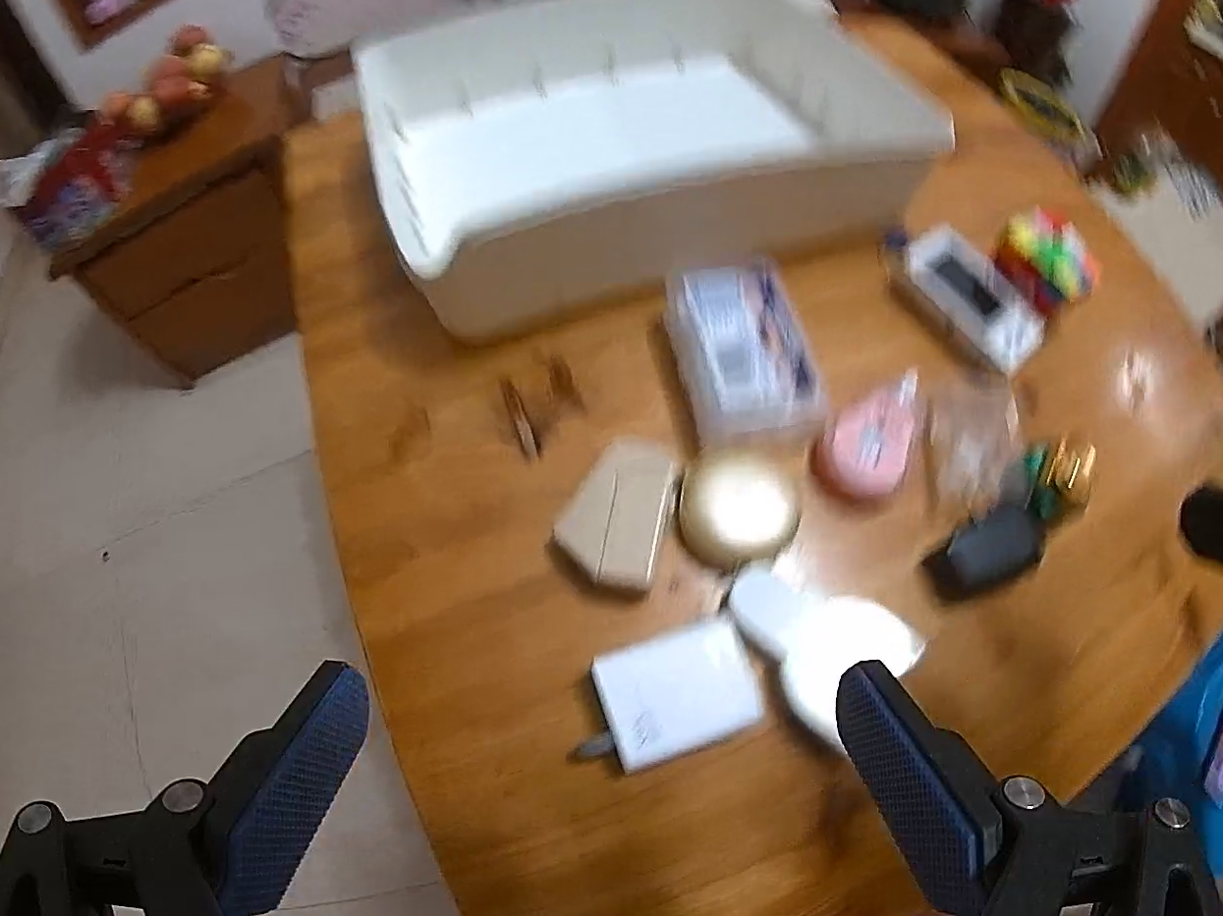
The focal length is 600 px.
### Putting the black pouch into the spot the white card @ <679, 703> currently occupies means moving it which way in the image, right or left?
Left

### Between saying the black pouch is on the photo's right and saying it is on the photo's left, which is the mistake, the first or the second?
The second

